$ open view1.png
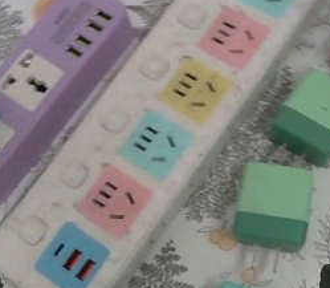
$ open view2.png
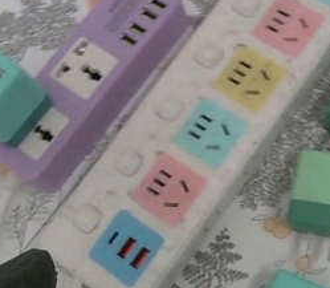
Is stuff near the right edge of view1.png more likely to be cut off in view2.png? yes
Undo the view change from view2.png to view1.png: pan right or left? left
